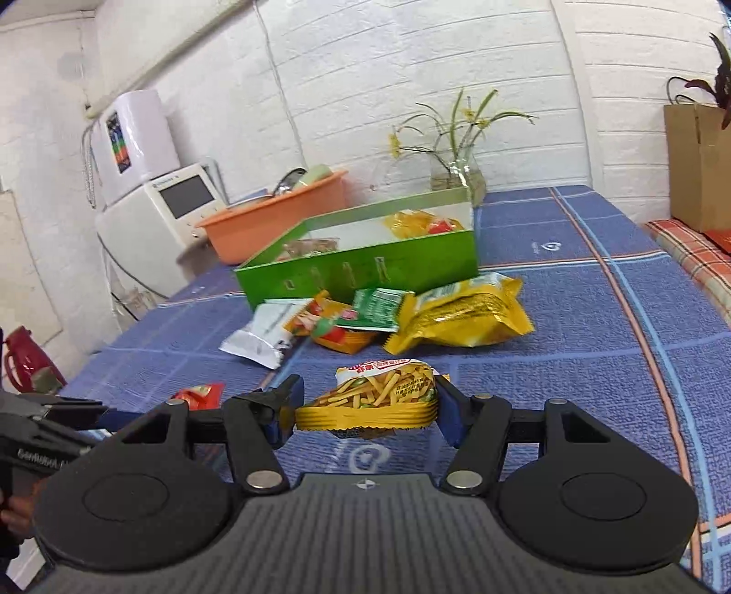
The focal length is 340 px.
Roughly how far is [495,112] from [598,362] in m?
0.60

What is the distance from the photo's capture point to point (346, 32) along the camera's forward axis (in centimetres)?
59.7

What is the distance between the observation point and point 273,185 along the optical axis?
85.9 cm

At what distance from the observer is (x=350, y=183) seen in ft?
2.59

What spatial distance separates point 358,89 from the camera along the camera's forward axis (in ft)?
2.18

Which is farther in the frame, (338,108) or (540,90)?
(338,108)

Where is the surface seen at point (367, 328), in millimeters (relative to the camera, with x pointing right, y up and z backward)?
(0, -26, -285)

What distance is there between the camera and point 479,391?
215 millimetres

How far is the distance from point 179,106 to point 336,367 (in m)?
1.00

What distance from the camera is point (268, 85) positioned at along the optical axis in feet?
2.35

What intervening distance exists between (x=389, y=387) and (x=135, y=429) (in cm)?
8.7

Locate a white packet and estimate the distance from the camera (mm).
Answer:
(260, 338), 317 mm

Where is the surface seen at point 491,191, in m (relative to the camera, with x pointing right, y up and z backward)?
(0.273, 0.230, -0.687)

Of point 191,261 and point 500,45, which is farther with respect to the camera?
point 191,261

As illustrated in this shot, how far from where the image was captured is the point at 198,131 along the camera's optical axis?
84.1 cm

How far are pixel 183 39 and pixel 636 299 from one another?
114.4cm

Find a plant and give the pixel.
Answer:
(457, 173)

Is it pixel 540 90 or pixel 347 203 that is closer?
pixel 540 90

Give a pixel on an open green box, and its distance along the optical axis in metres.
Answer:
(357,270), 0.341 metres

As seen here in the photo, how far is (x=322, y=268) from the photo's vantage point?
35.2 cm
